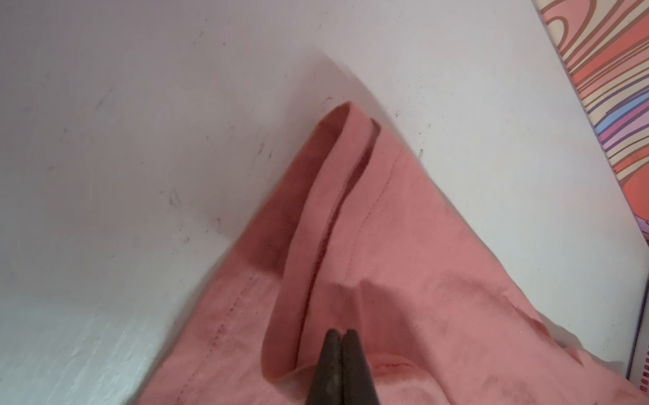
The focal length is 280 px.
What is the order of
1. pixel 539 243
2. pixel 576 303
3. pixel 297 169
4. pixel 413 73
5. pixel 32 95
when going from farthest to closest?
pixel 576 303 > pixel 539 243 > pixel 413 73 > pixel 297 169 > pixel 32 95

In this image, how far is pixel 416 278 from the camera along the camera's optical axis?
17.1 cm

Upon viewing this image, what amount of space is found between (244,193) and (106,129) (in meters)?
0.05

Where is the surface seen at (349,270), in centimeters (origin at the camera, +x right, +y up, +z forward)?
(1.3, -3.3, 14.4)

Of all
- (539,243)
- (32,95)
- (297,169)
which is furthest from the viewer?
(539,243)

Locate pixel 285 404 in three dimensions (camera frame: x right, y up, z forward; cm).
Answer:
(-1.8, -9.1, 13.8)

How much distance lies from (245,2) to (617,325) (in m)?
0.62

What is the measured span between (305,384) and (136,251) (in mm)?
82

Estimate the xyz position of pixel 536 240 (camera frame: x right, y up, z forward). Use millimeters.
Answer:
(202, -34, 254)

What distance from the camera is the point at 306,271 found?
4.97 inches

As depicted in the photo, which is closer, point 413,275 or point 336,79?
point 336,79

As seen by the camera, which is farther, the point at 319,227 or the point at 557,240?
the point at 557,240

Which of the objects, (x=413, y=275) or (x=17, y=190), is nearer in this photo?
(x=17, y=190)

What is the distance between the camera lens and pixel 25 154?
0.09 m

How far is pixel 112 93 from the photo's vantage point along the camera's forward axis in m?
0.10

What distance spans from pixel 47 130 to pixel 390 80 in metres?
0.14

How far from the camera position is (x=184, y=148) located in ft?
0.36

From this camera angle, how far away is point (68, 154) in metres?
0.09

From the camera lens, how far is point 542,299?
0.27 metres

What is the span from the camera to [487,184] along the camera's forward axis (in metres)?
0.21

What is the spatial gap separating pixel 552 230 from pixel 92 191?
0.35 m

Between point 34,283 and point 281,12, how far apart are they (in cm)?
12.8

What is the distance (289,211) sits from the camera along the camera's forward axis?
0.423ft
